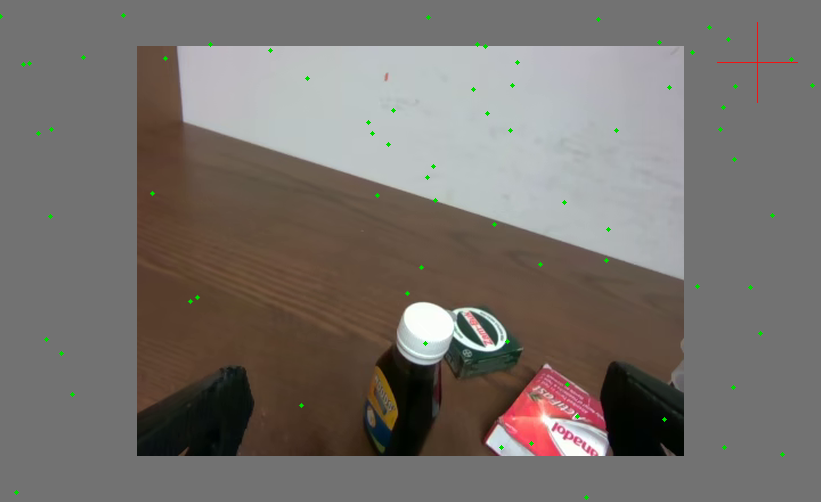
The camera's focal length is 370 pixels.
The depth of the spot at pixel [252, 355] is 291 millimeters.
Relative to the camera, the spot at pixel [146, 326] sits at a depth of 291 millimeters.
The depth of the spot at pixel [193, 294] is 330 millimeters.
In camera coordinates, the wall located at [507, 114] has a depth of 530 millimeters.
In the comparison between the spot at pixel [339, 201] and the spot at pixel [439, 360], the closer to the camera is the spot at pixel [439, 360].
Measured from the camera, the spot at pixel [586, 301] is 466 millimeters away.
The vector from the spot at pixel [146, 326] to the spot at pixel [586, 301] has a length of 466 millimeters.
